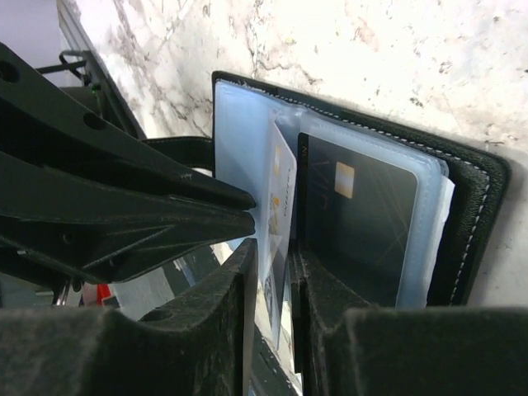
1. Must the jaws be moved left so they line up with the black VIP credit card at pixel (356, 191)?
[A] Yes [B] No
[B] No
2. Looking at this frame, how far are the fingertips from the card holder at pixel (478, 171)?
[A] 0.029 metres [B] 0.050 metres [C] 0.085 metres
[C] 0.085 metres
